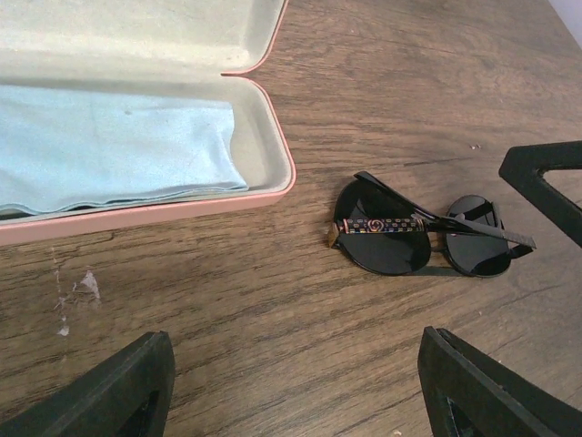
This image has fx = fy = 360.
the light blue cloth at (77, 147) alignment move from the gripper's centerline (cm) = left by 8.7, then up by 3.9
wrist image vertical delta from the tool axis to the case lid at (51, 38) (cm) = up by 7.9
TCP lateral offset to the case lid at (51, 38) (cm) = left by 9.9
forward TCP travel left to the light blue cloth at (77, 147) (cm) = 6.7
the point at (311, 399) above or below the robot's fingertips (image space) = below
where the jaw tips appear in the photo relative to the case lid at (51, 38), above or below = below
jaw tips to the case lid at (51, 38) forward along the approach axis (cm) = 8.8
